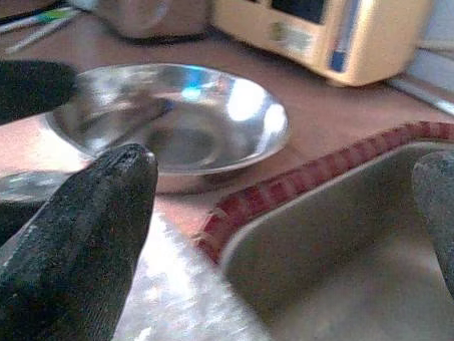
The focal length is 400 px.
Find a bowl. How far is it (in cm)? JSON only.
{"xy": [209, 123], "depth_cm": 31.4}
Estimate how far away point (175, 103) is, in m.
0.326
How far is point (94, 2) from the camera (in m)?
0.472
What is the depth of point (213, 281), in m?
0.152
